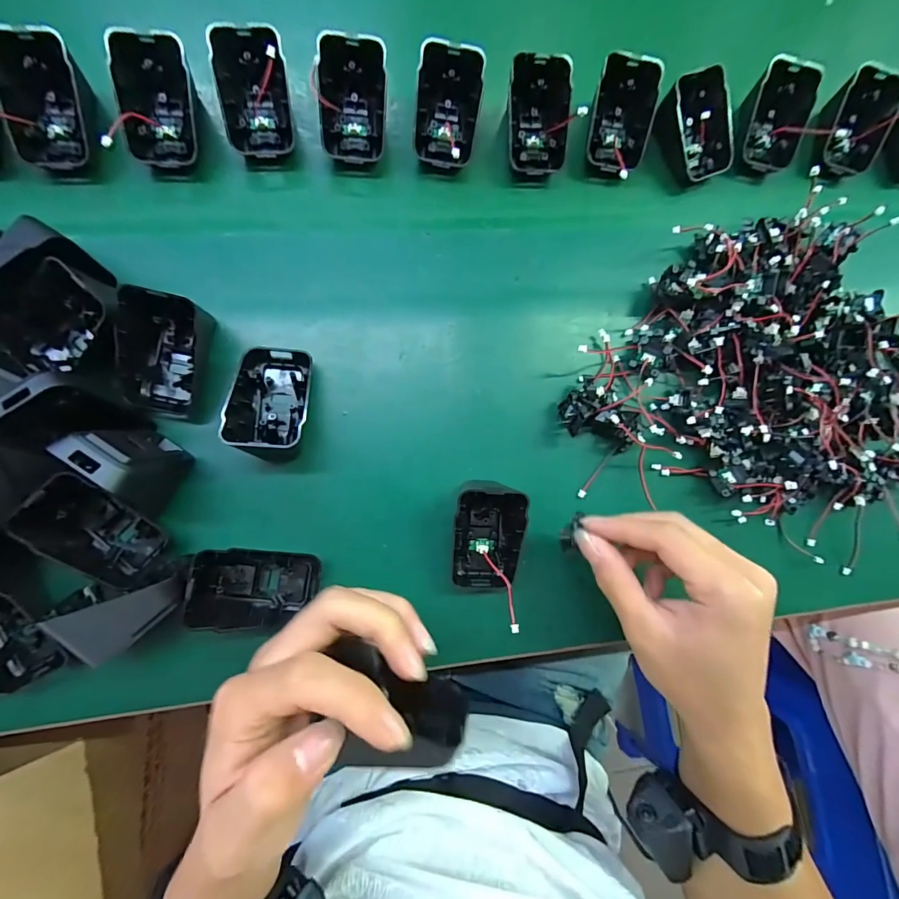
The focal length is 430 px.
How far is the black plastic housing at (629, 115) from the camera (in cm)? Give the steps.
Endpoints: (636, 54), (609, 177)
Physical size ≈ 9.3 cm
Size in pixels = √((636 - 609)² + (177 - 54)²) = 126 px
Depth = focal length × physical size / size in pixels = 430 × 9.3 / 126 = 31.7 cm
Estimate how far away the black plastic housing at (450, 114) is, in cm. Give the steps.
Endpoints: (456, 43), (438, 172)
Physical size ≈ 9.2 cm
Size in pixels = √((456 - 438)² + (172 - 43)²) = 130 px
Depth = focal length × physical size / size in pixels = 430 × 9.2 / 130 = 30.4 cm
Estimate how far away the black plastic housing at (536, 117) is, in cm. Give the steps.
Endpoints: (543, 55), (533, 183)
Physical size ≈ 9.2 cm
Size in pixels = √((543 - 533)² + (183 - 55)²) = 128 px
Depth = focal length × physical size / size in pixels = 430 × 9.2 / 128 = 30.9 cm
